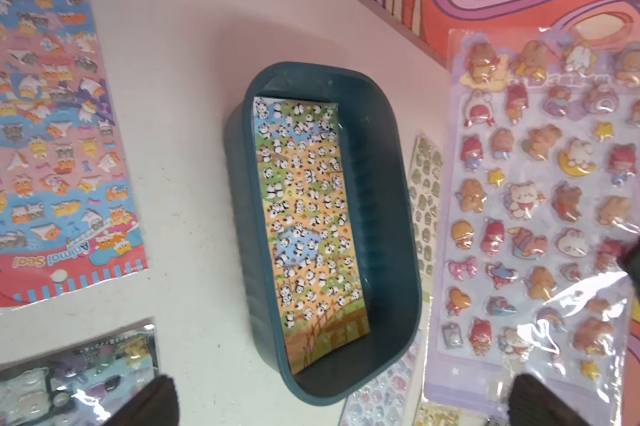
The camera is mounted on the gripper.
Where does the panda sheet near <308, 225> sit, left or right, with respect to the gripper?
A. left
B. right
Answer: A.
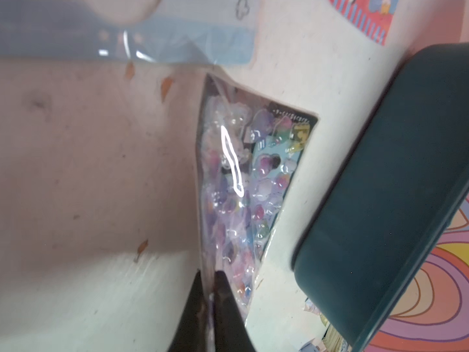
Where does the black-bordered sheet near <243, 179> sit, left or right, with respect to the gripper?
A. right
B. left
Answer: A.
